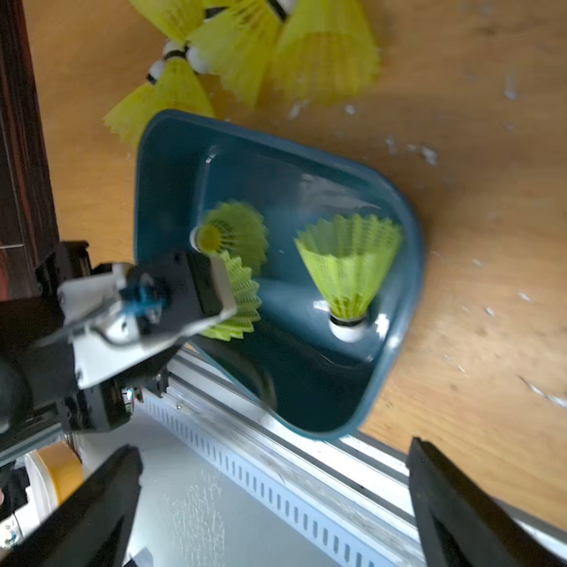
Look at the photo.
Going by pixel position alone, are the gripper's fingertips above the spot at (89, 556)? Yes.
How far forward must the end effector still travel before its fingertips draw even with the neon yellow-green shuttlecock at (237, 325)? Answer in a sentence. That'd be 0.135 m.
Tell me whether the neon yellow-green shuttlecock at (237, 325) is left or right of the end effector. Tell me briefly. Hmm, left.
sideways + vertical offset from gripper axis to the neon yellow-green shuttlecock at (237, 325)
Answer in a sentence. Go 0.020 m to the left and 0.044 m down.
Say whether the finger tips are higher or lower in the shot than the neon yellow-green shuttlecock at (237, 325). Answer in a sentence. In the shot, the finger tips appear lower than the neon yellow-green shuttlecock at (237, 325).
